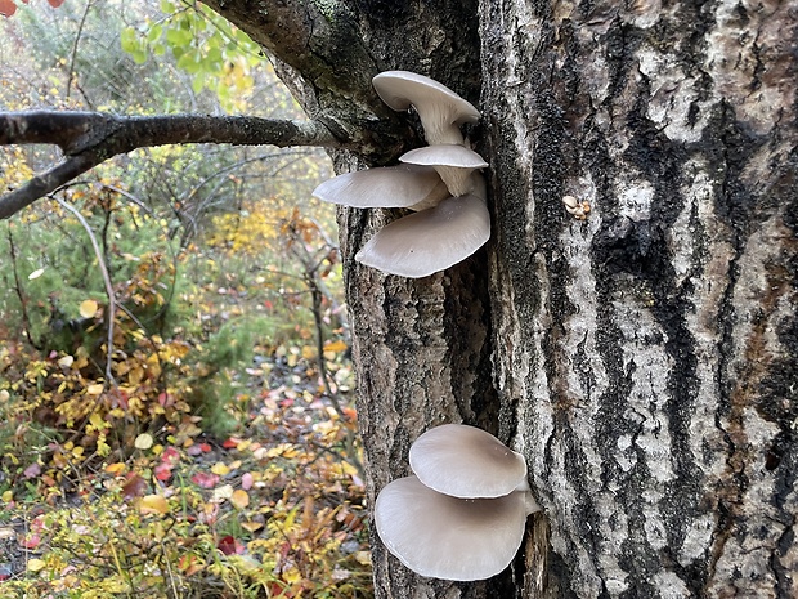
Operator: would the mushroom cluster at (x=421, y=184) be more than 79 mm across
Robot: Yes
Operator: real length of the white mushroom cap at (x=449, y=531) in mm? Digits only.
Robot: 91
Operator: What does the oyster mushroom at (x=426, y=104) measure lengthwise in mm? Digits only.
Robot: 67
